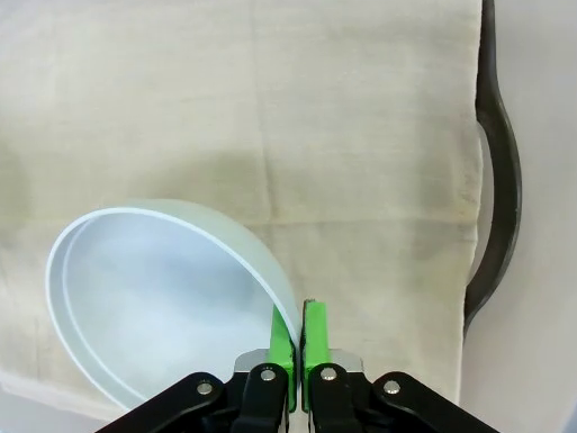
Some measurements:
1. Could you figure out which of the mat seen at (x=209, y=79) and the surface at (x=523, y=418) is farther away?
The surface at (x=523, y=418)
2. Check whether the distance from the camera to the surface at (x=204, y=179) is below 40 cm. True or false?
True
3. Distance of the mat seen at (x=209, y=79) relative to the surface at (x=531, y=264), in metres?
0.199 m
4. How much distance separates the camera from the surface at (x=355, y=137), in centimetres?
18.6 cm
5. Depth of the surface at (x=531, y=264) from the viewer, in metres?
0.202 m
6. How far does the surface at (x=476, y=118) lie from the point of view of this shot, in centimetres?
16.6 cm
